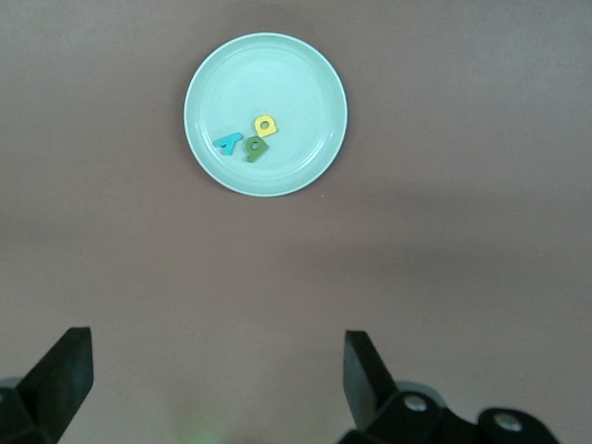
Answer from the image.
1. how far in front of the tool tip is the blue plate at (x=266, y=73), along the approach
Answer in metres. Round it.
0.39 m
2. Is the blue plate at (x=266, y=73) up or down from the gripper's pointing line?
up
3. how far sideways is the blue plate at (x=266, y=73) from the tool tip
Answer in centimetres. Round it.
3 cm right
